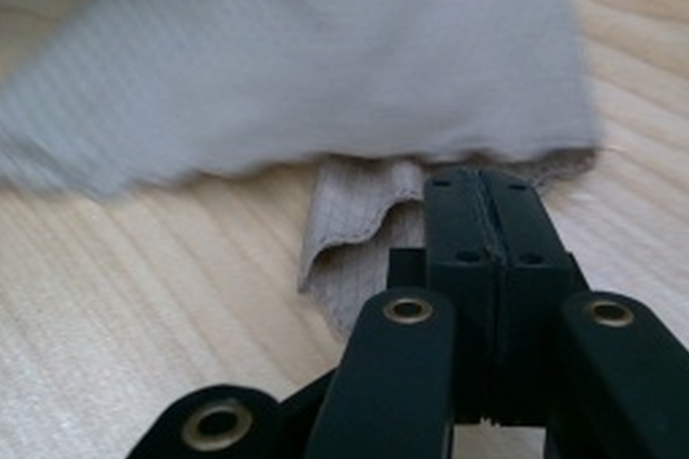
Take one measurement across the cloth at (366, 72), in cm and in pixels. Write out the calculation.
Actual size ~ 12.5 cm
Endpoints: (17, 72), (582, 72)
Size in the image = 582 - 17 = 565 px
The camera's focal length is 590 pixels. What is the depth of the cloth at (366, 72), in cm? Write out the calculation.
Depth = focal length * actual size / size in the image = 590 * 12.5 / 565 = 13.1 cm
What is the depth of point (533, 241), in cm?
7.6
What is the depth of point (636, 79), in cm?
14.0
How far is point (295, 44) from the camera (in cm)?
12.5
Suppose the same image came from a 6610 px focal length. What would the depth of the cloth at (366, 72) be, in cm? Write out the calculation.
Depth = focal length * actual size / size in the image = 6610 * 12.5 / 565 = 146.2 cm
